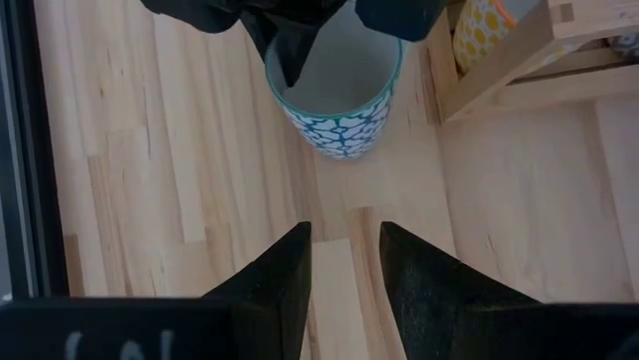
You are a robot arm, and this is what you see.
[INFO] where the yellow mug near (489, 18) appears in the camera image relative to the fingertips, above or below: above
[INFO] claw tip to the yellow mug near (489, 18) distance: 0.182 meters
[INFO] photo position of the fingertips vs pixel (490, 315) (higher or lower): higher
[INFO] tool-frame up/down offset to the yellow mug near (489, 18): 0.084 meters up
